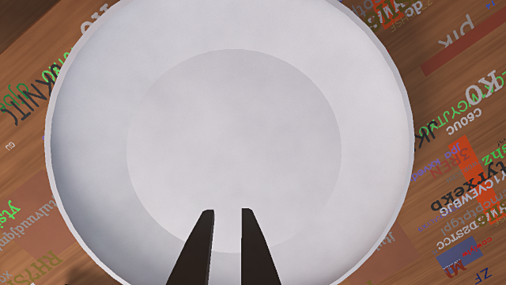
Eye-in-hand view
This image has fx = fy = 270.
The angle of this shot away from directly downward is 16 deg.
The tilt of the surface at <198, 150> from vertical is 90 deg.
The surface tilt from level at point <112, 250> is 40 deg.
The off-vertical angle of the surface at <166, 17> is 61 deg.
